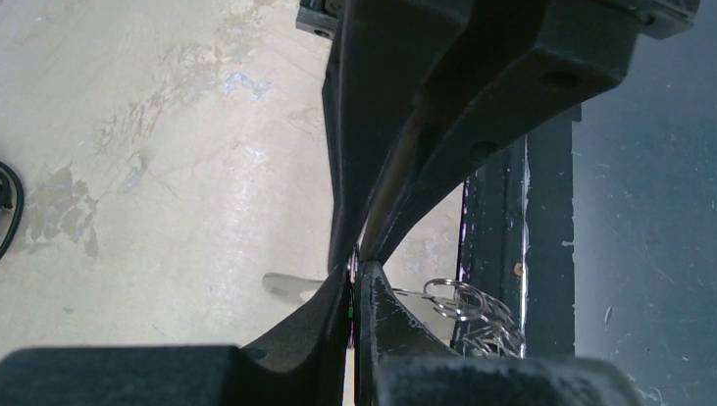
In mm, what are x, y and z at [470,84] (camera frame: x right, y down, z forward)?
(25, -26, 93)

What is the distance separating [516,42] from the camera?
0.078 metres

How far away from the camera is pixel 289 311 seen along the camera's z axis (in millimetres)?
409

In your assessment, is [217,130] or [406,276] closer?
[406,276]

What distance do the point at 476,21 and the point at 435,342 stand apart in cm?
6.8

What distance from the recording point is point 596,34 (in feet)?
0.237

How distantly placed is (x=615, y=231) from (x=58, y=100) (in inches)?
25.20

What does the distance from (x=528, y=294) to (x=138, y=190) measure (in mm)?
416

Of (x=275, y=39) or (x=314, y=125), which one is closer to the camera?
(x=314, y=125)

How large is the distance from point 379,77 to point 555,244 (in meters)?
0.378

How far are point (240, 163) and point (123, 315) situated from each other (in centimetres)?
18.8

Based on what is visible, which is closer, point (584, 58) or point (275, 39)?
point (584, 58)

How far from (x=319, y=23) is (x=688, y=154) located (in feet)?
1.545

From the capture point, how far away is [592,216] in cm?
41.7

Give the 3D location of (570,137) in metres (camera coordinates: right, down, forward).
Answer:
(0.234, -0.072, 0.450)

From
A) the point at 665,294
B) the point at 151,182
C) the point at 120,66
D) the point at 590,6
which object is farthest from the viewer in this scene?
the point at 120,66

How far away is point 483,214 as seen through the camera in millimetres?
429

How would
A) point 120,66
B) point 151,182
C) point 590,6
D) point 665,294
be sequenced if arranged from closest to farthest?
point 590,6, point 665,294, point 151,182, point 120,66

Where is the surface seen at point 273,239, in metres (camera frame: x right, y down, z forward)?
(-0.086, 0.037, 0.435)

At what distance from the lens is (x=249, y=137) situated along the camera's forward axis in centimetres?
47.9

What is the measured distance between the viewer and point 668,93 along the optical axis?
0.462 m

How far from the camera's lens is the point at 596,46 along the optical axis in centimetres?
7.3

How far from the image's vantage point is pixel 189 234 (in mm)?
442
